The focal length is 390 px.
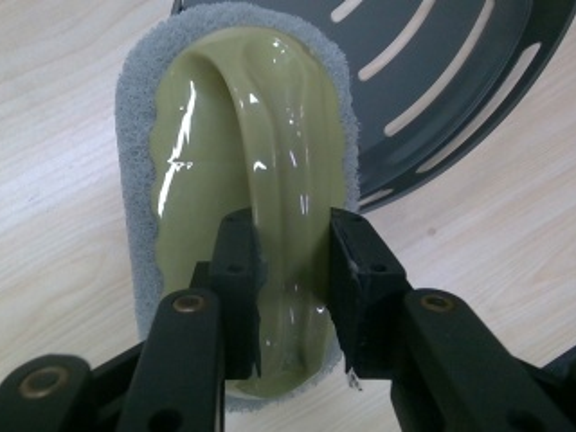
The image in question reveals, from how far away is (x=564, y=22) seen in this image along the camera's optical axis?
25.3 cm

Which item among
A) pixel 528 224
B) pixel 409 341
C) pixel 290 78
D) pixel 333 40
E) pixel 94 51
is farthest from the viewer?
pixel 528 224

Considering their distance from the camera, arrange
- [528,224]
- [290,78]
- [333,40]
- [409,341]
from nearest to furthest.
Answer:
[409,341] < [290,78] < [333,40] < [528,224]

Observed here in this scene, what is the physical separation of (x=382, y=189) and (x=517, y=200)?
0.117 meters

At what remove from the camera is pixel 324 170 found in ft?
0.329

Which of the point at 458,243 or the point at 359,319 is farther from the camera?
the point at 458,243

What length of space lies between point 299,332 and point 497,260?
0.256 meters

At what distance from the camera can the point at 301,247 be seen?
0.098m

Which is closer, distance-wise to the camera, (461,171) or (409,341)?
(409,341)

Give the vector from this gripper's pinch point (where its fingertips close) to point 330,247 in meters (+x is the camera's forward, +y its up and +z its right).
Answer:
(-0.014, 0.000, 0.011)

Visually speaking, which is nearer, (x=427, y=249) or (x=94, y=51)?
(x=94, y=51)

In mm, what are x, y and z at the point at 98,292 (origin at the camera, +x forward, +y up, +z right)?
(233, -48, -118)

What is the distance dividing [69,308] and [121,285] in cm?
3.5

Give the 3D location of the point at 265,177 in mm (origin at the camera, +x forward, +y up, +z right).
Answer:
(93, 9, -6)

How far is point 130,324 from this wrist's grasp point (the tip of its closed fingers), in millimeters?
174

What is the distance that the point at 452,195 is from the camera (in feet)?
0.947

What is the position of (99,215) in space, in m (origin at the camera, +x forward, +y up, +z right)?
(0.228, 0.001, -0.114)

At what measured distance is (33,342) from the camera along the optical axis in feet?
0.745

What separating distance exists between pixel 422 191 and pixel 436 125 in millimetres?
46

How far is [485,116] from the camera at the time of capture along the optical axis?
27.8 centimetres

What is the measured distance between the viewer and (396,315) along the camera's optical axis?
0.079 meters

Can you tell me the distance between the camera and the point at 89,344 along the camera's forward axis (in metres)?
0.236

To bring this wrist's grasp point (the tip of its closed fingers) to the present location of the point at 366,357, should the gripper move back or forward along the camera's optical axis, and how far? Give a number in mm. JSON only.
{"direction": "back", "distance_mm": 32}

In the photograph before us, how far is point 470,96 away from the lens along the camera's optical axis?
0.279 meters

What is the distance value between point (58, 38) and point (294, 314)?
21.2 centimetres

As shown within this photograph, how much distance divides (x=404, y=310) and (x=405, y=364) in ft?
0.035

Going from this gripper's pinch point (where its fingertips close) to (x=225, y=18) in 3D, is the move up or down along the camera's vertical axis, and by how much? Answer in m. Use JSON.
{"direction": "up", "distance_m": 0.062}
